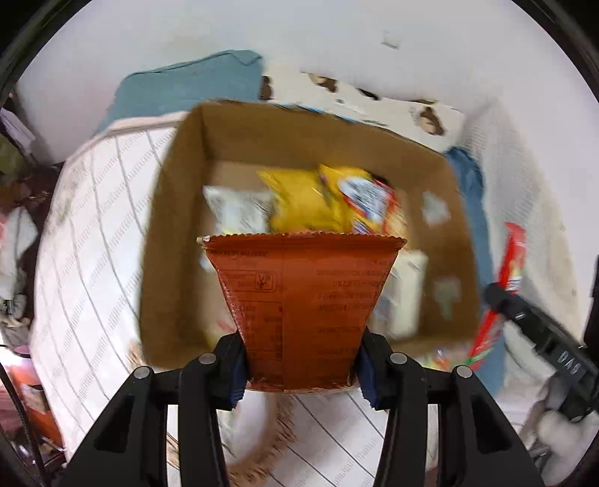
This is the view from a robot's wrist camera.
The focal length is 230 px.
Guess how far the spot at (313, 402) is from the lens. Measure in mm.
It's about 248 mm away.
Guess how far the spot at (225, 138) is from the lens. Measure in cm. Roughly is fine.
I'd estimate 26 cm.
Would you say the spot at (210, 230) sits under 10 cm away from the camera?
no
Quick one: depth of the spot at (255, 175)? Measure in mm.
It's 296 mm away.
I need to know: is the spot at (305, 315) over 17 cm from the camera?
no
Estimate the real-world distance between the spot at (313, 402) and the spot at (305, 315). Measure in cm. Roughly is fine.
Estimated: 24 cm.
